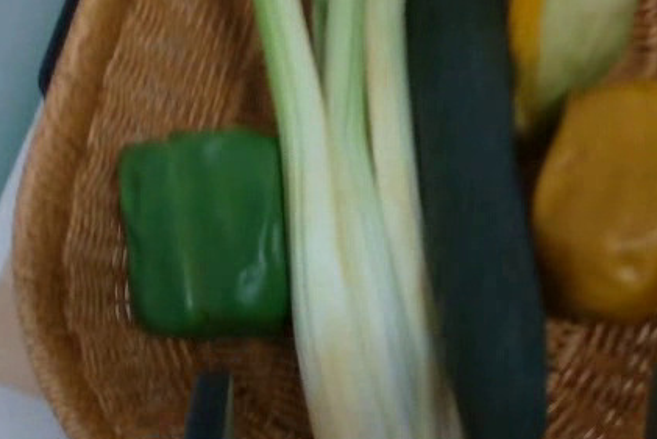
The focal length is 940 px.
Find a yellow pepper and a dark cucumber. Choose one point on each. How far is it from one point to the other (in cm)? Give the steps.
Yellow pepper: pixel (615, 197), depth ≈ 33.0 cm
Dark cucumber: pixel (481, 255), depth ≈ 32.8 cm
Gap across the image ≈ 5.1 cm
Depth gap = 33.0 - 32.8 = 0.2 cm
Distance = √(gap across the image² + depth gap²) = √(5.1² + 0.2²) = 5.1 cm
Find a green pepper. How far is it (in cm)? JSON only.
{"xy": [203, 233], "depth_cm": 34.6}
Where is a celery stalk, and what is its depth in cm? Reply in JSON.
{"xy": [358, 335], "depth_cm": 33.7}
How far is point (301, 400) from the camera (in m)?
0.386
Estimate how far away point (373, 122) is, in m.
0.358
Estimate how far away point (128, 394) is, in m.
0.372
